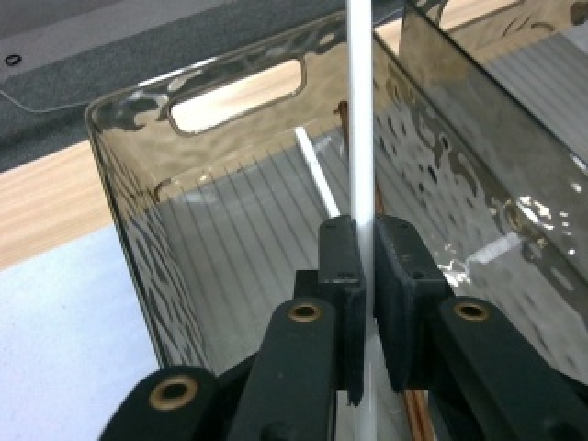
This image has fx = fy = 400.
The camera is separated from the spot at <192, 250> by 24.6 cm.
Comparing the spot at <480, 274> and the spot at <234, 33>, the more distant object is the spot at <234, 33>.
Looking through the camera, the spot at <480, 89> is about 19.8 cm away.
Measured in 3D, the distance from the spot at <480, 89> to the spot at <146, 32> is 145.6 cm.
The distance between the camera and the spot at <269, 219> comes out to 25.0 cm.
